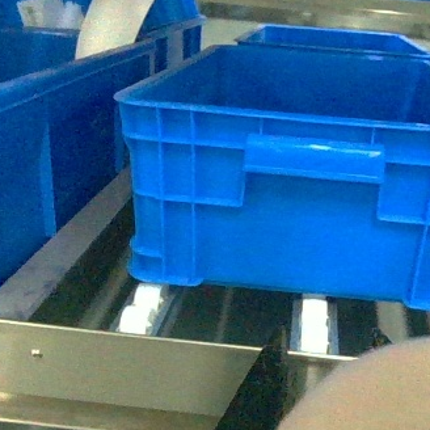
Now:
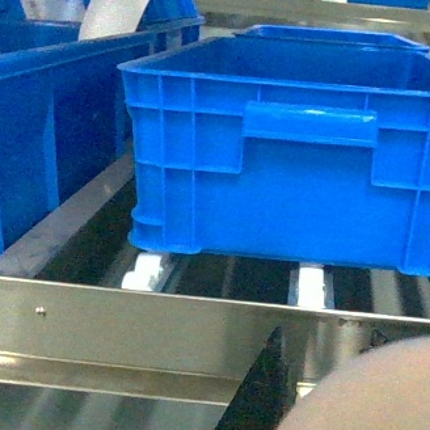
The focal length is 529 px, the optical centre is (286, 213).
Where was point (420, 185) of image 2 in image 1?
[427, 220]
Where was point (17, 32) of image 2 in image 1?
[14, 42]
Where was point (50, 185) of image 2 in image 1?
[46, 209]
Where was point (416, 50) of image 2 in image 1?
[423, 59]
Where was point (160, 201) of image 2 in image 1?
[159, 233]
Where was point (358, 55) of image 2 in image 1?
[363, 65]
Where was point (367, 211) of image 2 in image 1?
[373, 245]
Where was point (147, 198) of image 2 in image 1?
[146, 229]
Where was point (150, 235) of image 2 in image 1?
[149, 266]
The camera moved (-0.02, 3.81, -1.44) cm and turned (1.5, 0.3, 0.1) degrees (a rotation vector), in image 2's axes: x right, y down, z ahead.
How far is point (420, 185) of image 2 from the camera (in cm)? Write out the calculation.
Same point in image 1: (427, 220)
Lens distortion: small
Without the rotation = (427, 220) rotated by (-1.5, -0.3, -0.1) degrees = (424, 234)
Disparity in y = 234 − 185 = 49 px
Pixels from centre = 234 − 213 = 21 px
Depth = (focal length × move down − pixels from centre × move ahead) / disparity = (529 × 3.81 − 21 × (-1.44)) / 49 = (2015.49 − (-30.24)) / 49 = 2045.73 / 49 = 41.7 cm
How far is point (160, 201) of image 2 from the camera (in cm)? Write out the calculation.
Same point in image 1: (159, 233)
Lens distortion: small
Without the rotation = (159, 233) rotated by (-1.5, -0.3, -0.1) degrees = (156, 247)
Disparity in y = 247 − 201 = 46 px
Pixels from centre = 247 − 213 = 34 px
Depth = (focal length × move down − pixels from centre × move ahead) / disparity = (529 × 3.81 − 34 × (-1.44)) / 46 = (2015.49 − (-48.96)) / 46 = 2064.45 / 46 = 44.9 cm
